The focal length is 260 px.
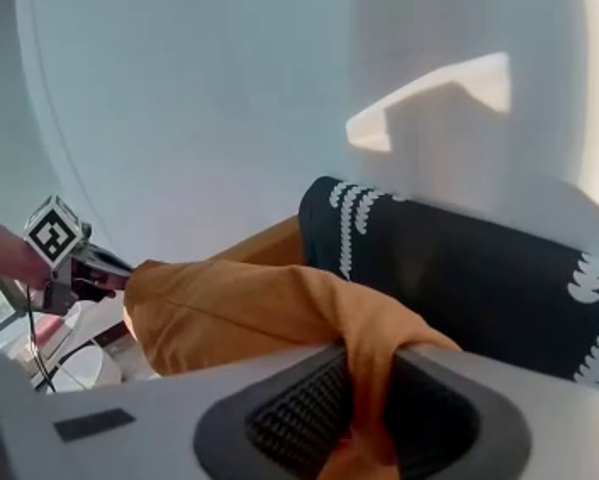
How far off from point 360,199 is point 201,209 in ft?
3.730

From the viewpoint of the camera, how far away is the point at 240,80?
1.000 metres

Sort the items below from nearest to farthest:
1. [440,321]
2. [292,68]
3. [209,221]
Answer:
[440,321] < [292,68] < [209,221]

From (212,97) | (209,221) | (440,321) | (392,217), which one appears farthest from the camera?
(209,221)

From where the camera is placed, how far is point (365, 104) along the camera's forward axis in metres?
0.493

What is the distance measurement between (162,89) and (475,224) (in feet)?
4.952

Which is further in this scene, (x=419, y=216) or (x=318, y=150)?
(x=318, y=150)

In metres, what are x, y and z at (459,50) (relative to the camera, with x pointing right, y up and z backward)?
(0.211, 0.272, -0.256)

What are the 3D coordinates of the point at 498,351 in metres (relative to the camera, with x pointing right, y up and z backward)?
(0.312, -0.199, -0.327)

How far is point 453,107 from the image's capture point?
313mm

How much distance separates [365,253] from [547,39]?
1.774 feet

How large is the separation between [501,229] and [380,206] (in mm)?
270

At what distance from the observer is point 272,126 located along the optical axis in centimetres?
97.3

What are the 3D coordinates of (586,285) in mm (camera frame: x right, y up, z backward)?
(345, -72, -192)

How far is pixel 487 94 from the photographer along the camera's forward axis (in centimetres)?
25.2

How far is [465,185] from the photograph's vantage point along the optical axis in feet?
1.179

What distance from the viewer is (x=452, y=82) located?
293mm

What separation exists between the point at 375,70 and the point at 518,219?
1.263ft

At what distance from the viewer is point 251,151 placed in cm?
113.0

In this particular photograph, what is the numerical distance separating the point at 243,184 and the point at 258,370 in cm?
125.0

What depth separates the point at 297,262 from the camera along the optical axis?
35.16 inches

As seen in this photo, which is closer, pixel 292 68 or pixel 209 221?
pixel 292 68

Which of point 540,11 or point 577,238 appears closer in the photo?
point 540,11
